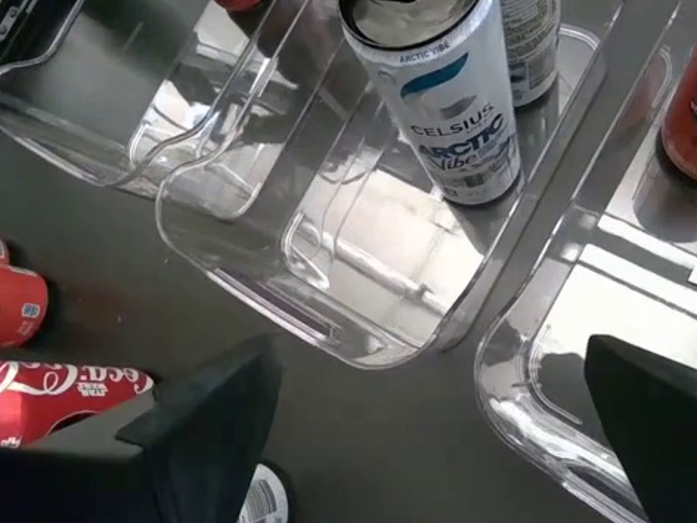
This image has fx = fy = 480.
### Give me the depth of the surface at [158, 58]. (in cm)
Roughly 45.1 centimetres

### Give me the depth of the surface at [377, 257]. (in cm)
Roughly 32.0 centimetres

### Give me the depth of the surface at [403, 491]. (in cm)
Roughly 27.9 centimetres

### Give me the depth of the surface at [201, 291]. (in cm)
Roughly 37.1 centimetres

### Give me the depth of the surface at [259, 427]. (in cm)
Roughly 9.3 centimetres

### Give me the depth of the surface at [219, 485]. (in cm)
Roughly 7.8 centimetres

